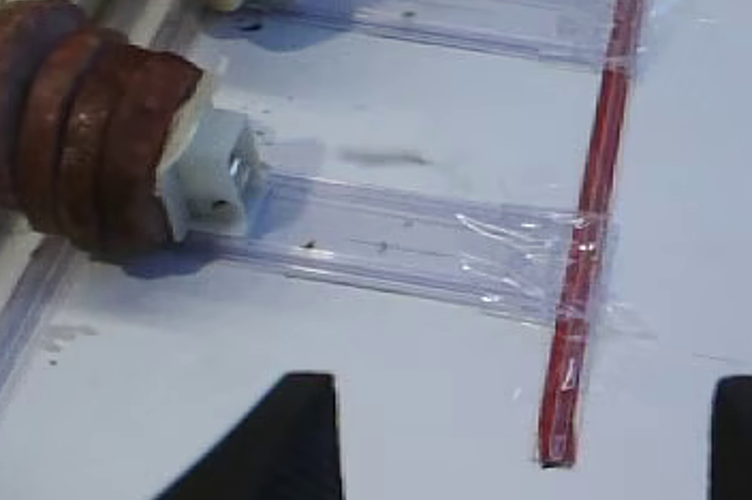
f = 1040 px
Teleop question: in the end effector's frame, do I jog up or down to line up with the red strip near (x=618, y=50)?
down
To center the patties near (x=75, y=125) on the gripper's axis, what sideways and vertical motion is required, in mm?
left by 125, then down by 23
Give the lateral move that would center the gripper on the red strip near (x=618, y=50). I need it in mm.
right by 37
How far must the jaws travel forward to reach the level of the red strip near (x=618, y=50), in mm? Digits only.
287
